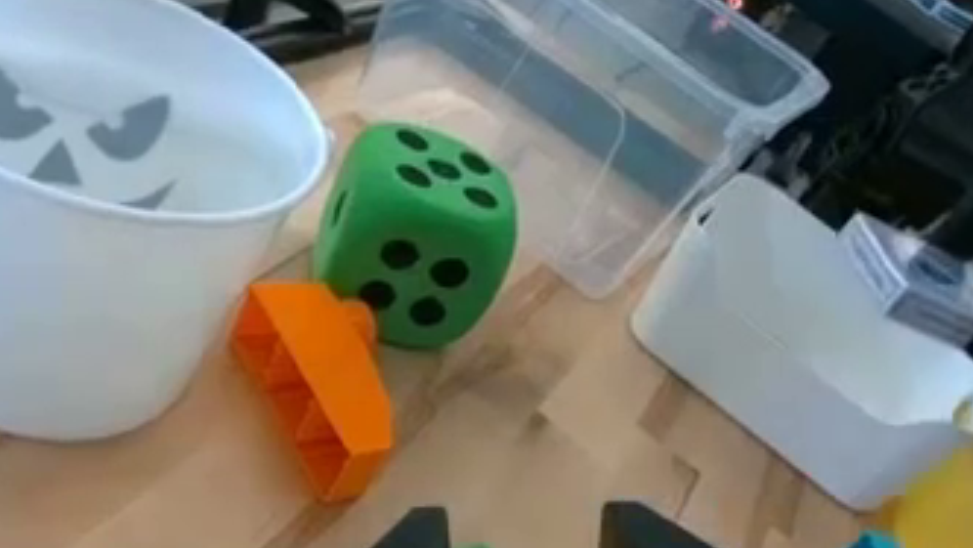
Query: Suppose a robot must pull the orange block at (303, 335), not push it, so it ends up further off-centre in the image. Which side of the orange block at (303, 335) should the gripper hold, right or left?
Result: left
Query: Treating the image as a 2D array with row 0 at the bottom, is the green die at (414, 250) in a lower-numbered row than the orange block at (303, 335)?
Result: no
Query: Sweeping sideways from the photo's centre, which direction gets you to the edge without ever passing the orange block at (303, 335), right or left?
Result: right
